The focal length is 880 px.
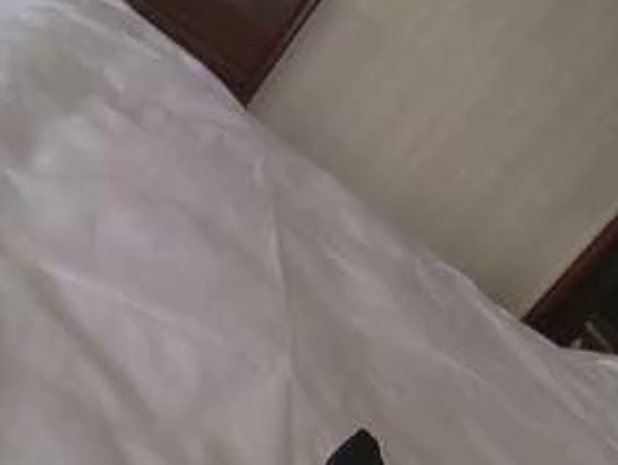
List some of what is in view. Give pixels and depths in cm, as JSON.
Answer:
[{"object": "white duvet", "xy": [14, 319], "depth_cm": 43.9}]

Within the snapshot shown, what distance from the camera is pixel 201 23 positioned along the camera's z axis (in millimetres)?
2698

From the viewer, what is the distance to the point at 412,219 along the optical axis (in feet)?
11.543

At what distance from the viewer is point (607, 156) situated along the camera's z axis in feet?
11.547

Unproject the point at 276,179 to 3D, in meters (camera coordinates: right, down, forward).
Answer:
(-0.039, -0.062, 1.053)

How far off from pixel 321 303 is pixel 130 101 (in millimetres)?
334

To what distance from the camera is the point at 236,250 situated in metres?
0.705

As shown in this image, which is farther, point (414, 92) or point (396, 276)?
point (414, 92)

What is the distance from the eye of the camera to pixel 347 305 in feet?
2.645

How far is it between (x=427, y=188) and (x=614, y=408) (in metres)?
2.144

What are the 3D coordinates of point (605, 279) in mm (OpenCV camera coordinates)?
(1196, 194, 3568)

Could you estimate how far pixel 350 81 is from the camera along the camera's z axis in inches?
129.87

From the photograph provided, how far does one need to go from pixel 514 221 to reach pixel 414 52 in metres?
0.805

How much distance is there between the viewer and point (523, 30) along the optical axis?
3.311 meters

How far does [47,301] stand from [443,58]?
2.977 metres

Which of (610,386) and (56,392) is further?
(610,386)

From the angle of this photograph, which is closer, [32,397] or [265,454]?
[32,397]

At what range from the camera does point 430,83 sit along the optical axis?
131.45 inches
